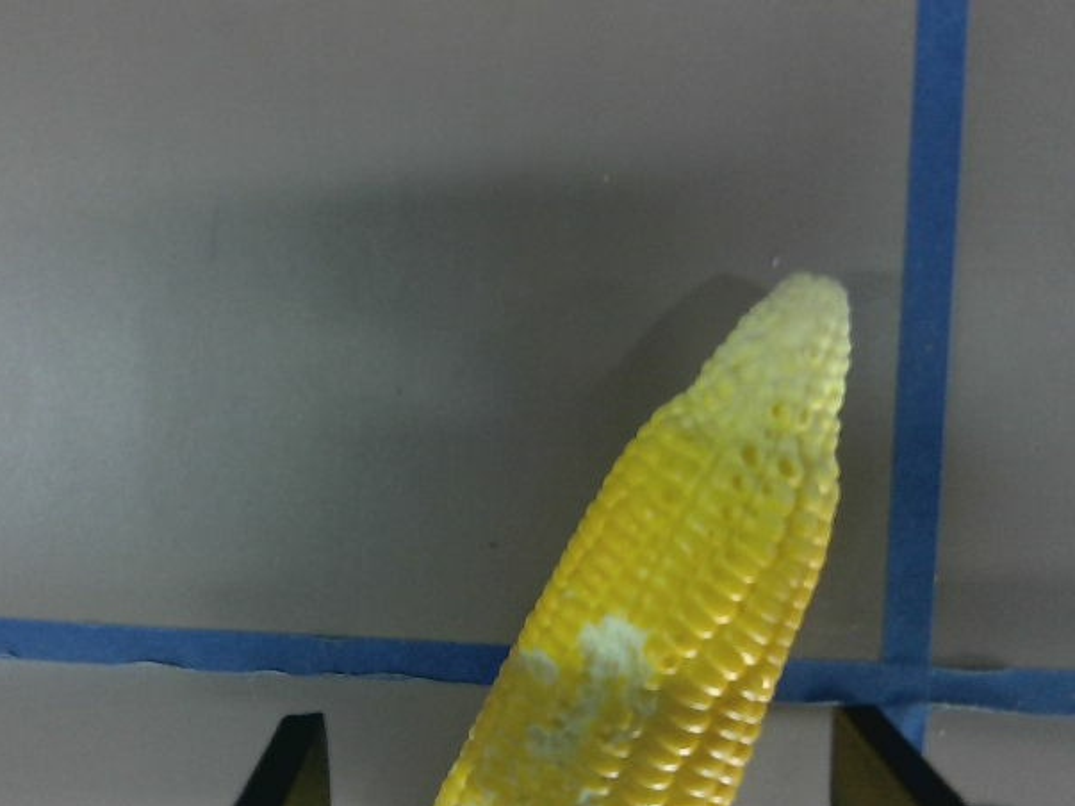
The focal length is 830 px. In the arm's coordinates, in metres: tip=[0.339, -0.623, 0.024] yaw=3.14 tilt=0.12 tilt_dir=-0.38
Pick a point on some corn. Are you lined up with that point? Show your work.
Corn: pixel (608, 744)
Going straight down, the gripper lands at: (573, 727)
Offset right in the picture ≈ 0.007 m
Offset up in the picture ≈ 0.005 m, ignoring height (the point only appears below the landing spot because of the viewpoint)
Picture right, in the arm's axes = (cos(yaw), sin(yaw)) = (cos(3.14), sin(3.14)) = (-1.000, 0.002)
Picture up, in the arm's axes = (-sin(yaw), cos(yaw)) = (-0.002, -1.000)
Move = offset right * picture right + offset up * picture up = 0.007 * (-1.000, 0.002) + 0.005 * (-0.002, -1.000) = (-0.007, -0.005) m
Target = tip + move = (0.339, -0.623) + (-0.007, -0.005) = (0.332, -0.628) m
Distance to move = sqrt((-0.007)^2 + (-0.005)^2) = 0.009 m
Lined up (within 0.02 m)? 0.009 < 0.02, so yes
